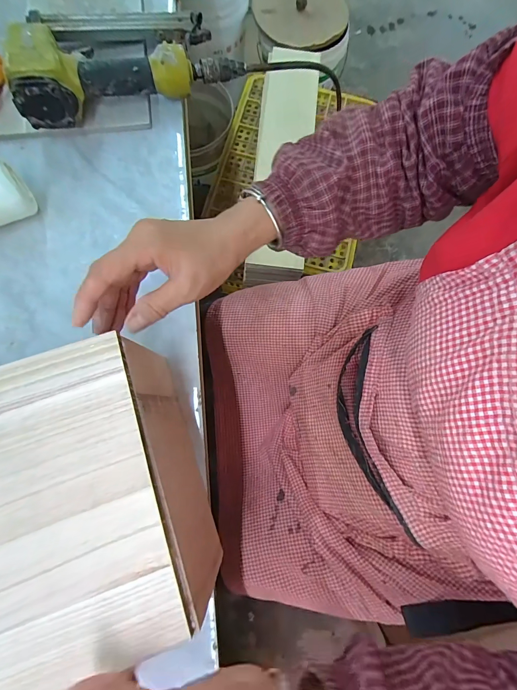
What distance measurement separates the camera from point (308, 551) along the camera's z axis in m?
0.39

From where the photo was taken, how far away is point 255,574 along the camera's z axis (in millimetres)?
409

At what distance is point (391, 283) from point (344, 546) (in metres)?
0.32

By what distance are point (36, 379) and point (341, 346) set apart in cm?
30.4

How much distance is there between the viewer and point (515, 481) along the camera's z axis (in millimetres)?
156

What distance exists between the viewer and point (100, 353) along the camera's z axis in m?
0.23

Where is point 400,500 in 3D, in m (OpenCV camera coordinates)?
(0.134, 0.144, 0.298)

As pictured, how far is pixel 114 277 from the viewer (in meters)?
0.22

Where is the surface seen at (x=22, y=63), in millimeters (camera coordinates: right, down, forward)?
(-240, -288, 317)

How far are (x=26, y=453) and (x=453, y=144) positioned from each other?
1.190ft

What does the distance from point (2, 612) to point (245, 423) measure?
1.136 ft

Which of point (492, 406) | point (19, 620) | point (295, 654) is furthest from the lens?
point (295, 654)

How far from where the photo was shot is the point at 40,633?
0.19 metres

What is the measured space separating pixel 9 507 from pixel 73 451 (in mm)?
47

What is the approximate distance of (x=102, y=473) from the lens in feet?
0.69

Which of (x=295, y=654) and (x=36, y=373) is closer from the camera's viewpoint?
(x=36, y=373)

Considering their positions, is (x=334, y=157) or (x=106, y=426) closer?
(x=106, y=426)

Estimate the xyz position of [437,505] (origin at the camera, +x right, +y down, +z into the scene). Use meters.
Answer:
(0.155, 0.137, 0.273)

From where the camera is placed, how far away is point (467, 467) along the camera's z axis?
7.12 inches

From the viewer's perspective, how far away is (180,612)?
0.20 meters

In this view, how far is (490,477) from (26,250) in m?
0.46

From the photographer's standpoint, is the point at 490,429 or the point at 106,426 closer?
the point at 490,429

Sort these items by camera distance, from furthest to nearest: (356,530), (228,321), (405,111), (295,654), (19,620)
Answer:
(295,654)
(228,321)
(356,530)
(405,111)
(19,620)
